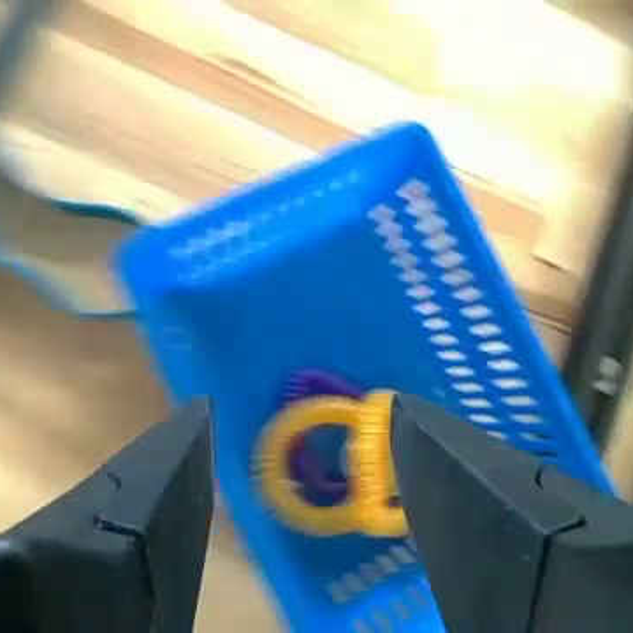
Prompt: Left or right: which way must the jaws travel to line up with the blue basket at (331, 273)?
Response: right

Prompt: How much does the wrist need to advance for the fingertips to be even with the blue basket (mm)? Just the number.
Response: 131

